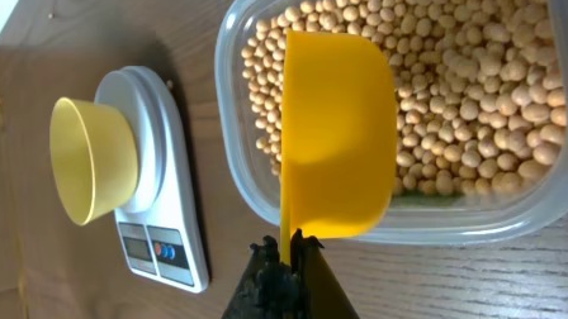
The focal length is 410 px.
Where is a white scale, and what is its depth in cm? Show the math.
Pixel: (157, 227)
Edge pixels: (130, 67), (168, 283)
Span in pixels = √((168 - 130)² + (283 - 67)²) = 219 px
Actual span ≈ 21.5 cm
Distance = focal length · actual span / span in pixels = 410 · 21.5 / 219 = 40.3 cm
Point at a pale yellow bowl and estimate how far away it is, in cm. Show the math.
Pixel: (93, 148)
Edge pixels: (85, 101), (103, 214)
Span in pixels = √((103 - 85)² + (214 - 101)²) = 114 px
Actual span ≈ 10.0 cm
Distance = focal length · actual span / span in pixels = 410 · 10.0 / 114 = 36.0 cm
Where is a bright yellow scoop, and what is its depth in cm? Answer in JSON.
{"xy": [337, 139], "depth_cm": 11.1}
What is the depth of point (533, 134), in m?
0.132
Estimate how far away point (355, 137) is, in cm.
11.3
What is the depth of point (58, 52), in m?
0.640
